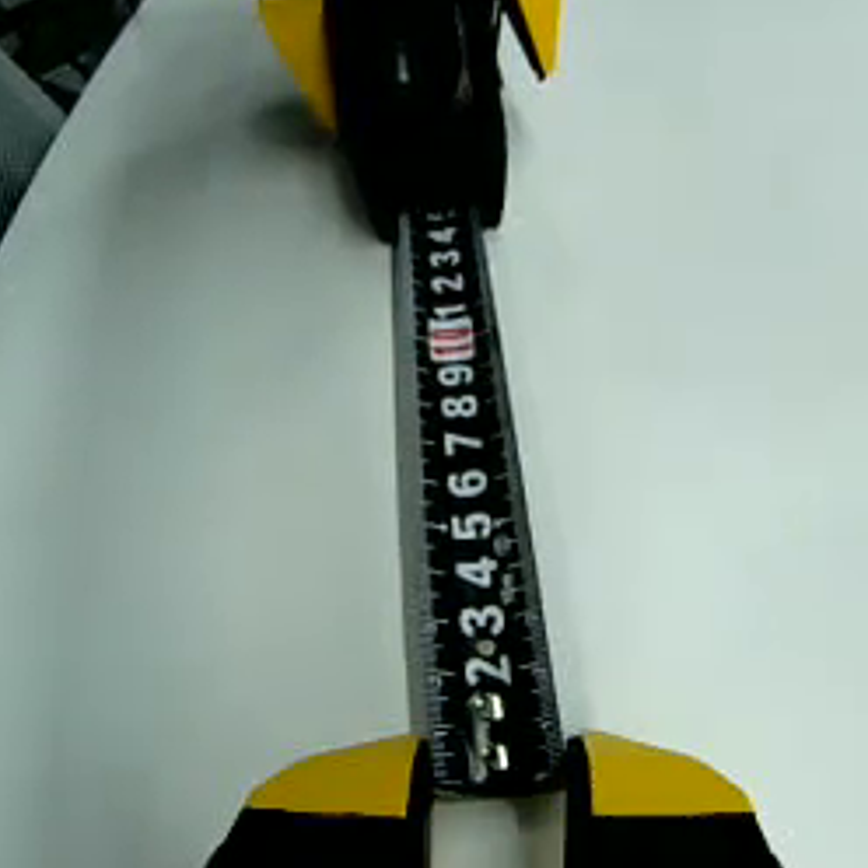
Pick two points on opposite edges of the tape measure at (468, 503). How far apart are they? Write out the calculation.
Actual size ≈ 2.6 cm
Opposite edges: (402, 513), (523, 495)
Apparent size = sqrt((523 - 402)^2 + (513 - 495)^2) = 122 px
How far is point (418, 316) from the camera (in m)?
0.188
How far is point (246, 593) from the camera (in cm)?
15.0
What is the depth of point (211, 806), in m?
0.120
